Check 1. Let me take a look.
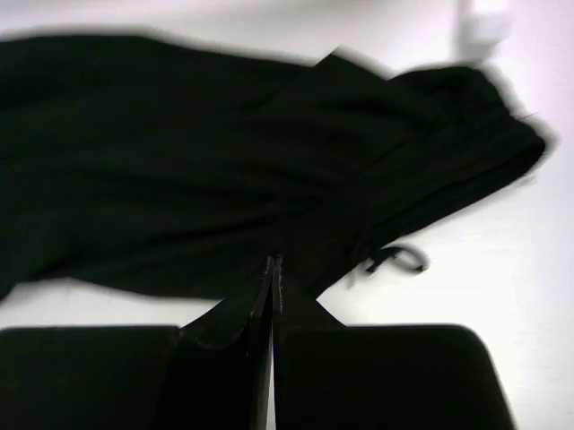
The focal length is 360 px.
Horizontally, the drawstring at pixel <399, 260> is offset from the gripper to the right.
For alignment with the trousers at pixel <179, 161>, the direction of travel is left.
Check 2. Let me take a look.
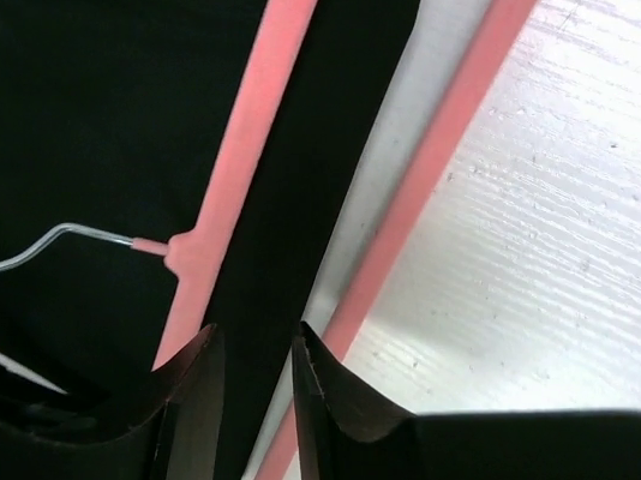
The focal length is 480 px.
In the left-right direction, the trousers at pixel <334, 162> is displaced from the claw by 26 millimetres right.
